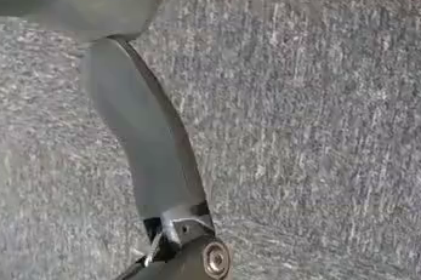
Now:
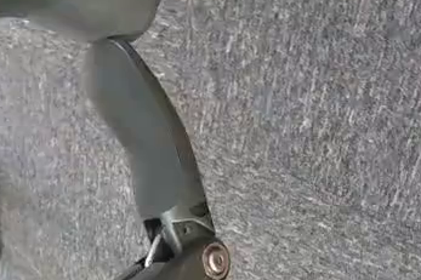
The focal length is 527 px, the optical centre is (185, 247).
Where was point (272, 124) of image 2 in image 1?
[229, 174]
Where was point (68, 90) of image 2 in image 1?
[34, 162]
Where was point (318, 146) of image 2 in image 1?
[275, 190]
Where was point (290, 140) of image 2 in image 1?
[248, 187]
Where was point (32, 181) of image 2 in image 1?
[3, 254]
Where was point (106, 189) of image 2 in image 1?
[77, 254]
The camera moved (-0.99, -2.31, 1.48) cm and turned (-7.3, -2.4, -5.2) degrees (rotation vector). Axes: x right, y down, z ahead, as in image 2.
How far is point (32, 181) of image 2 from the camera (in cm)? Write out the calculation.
Match in image 1: (3, 254)
Lens distortion: small
Corrected for the turn = (3, 254) rotated by (7.3, 2.4, 5.2) degrees = (29, 172)
Shift in y = 172 − 181 = -9 px, too small to triangulate
Depth ≈ 119.8 cm
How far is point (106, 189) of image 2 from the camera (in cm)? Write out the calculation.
Match in image 1: (77, 254)
Lens distortion: small
Corrected for the turn = (77, 254) rotated by (7.3, 2.4, 5.2) degrees = (102, 178)
Shift in y = 178 − 189 = -11 px
Pixels from centre = 178 − 247 = -69 px
Depth = (focal length × move down − pixels from centre × move ahead) ÷ shift = (527 × (-2.31) − (-69) × 1.48) ÷ (-11) = (-1217.37 − (-102.12)) ÷ (-11) = -1115.25 ÷ (-11) = 101.4 cm
